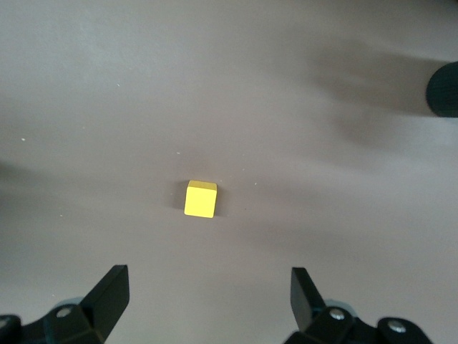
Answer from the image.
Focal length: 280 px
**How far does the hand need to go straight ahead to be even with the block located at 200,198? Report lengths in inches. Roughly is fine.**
12 in or so.

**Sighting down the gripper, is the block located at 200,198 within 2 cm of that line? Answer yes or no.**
no

